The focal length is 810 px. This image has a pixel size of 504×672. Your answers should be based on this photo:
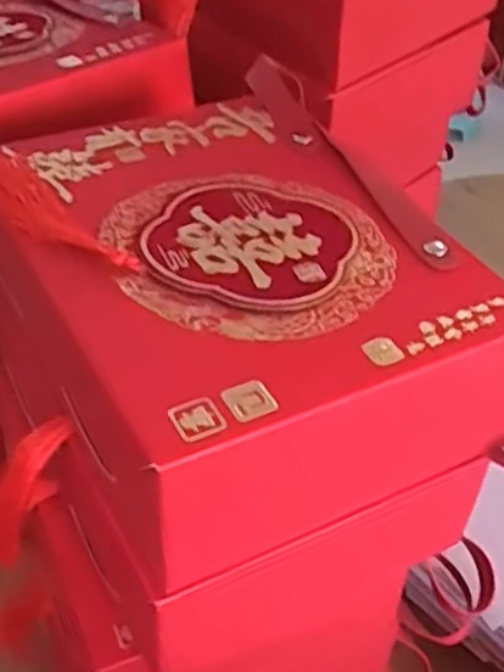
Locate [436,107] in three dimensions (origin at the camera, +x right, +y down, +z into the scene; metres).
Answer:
(0.119, -0.146, 0.529)

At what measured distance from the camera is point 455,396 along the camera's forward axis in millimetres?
243

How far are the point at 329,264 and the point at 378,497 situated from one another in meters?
0.08

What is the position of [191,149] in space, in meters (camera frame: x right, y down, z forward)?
(-0.023, -0.072, 0.324)

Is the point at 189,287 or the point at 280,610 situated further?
the point at 280,610

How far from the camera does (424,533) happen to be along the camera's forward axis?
300 millimetres

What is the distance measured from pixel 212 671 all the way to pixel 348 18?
1.025ft

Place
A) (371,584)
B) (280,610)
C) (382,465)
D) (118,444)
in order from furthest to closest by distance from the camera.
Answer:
(371,584) → (280,610) → (382,465) → (118,444)

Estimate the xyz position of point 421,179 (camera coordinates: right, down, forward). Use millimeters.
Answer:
(123, -113, 591)

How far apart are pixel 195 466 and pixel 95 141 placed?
0.17 meters

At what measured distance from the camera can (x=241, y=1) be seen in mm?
507

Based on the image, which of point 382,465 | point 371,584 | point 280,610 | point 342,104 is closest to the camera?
point 382,465

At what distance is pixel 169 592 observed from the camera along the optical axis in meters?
0.23

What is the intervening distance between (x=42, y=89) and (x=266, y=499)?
0.23 meters

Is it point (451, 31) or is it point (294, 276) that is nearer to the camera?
point (294, 276)

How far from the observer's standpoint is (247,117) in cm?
34.1

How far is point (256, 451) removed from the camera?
212 mm

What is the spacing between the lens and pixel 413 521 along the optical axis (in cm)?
29.0

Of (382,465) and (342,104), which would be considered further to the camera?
(342,104)

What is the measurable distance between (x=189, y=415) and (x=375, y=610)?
169 millimetres

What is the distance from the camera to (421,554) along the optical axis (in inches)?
12.32

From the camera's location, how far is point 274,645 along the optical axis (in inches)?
11.97

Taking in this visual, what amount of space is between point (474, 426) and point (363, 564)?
7.4 centimetres
